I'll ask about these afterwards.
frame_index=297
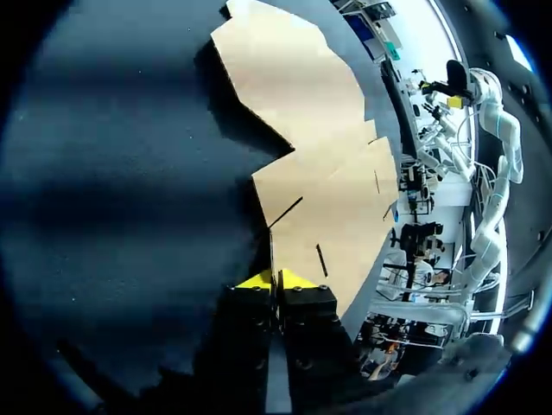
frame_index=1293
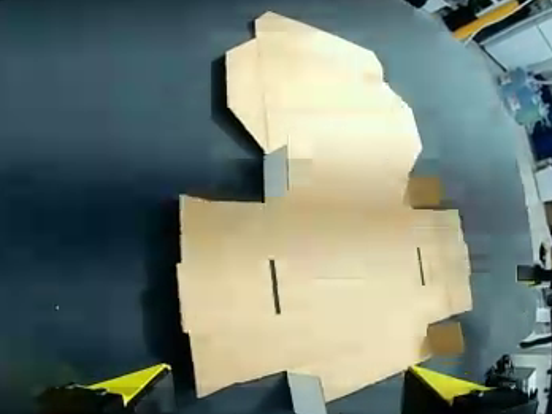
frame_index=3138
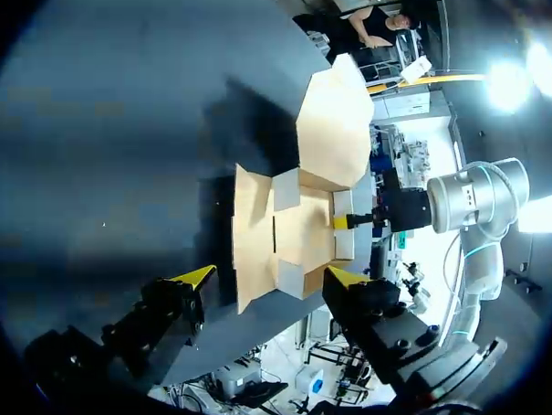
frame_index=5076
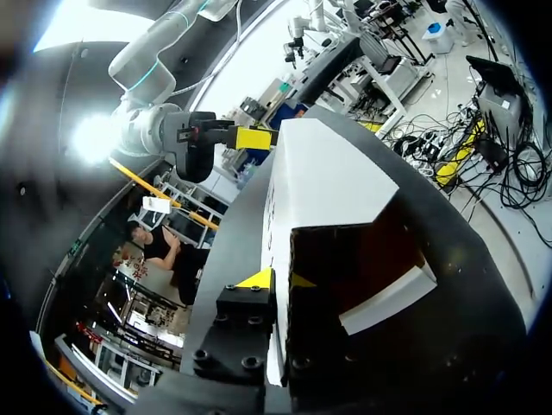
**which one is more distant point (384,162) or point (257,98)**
point (257,98)

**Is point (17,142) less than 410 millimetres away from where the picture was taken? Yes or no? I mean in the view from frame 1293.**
Yes.

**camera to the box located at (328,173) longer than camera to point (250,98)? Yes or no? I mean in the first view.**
Yes.

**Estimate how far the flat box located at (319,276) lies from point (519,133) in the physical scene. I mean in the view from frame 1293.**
Just about 3981 millimetres.

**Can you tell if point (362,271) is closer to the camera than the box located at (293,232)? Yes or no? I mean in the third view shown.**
No.

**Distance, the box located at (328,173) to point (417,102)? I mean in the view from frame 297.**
They're about 4785 millimetres apart.

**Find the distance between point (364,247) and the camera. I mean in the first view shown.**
219 millimetres or so.

